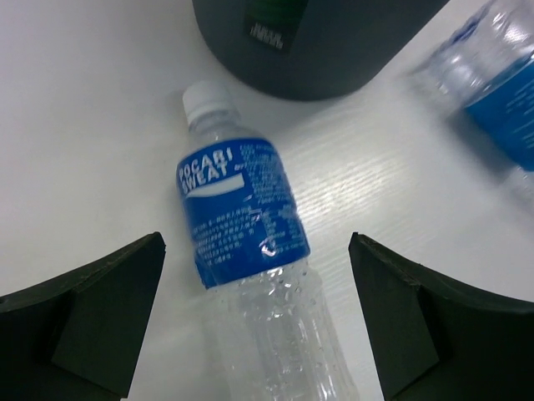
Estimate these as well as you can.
- To pick up the blue label at pixel (245, 225), how wide is it across in millimeters? Format: JSON
- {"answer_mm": 55}
